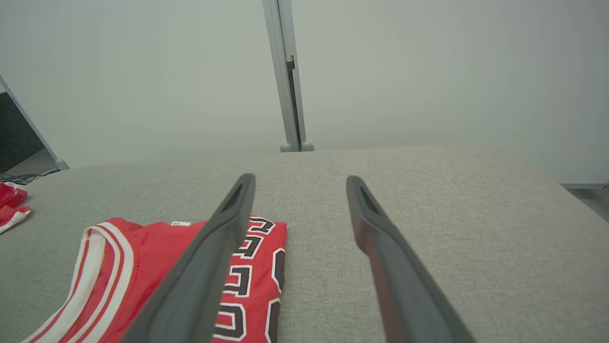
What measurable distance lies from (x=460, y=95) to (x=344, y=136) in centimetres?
32.5

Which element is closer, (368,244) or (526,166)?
(368,244)

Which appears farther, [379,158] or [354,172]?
[379,158]

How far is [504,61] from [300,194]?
2.041 ft

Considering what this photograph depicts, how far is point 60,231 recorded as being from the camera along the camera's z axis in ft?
1.053

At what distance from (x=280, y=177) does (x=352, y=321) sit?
22.8 cm

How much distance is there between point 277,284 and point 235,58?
604mm

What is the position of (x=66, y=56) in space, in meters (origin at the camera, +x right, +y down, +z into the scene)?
(-0.725, -0.343, 0.671)

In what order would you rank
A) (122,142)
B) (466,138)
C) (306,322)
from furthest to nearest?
(122,142) → (466,138) → (306,322)

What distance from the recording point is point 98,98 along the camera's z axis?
738 millimetres

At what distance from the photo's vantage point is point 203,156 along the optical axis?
813mm

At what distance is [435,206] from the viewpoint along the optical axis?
284mm

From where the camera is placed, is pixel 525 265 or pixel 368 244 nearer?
pixel 368 244

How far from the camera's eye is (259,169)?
1.335 ft

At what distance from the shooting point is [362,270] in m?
0.224

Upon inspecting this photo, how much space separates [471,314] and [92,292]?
1.116 feet

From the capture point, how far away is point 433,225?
261 mm

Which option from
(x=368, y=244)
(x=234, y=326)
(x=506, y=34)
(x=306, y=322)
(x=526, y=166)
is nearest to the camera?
(x=368, y=244)

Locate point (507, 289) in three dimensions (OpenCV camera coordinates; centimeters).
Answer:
(18.2, 10.8, 19.6)

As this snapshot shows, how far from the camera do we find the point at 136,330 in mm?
50

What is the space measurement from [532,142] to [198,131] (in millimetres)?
1023

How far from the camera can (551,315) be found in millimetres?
174

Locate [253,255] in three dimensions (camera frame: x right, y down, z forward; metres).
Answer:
(-0.045, 0.080, 0.212)
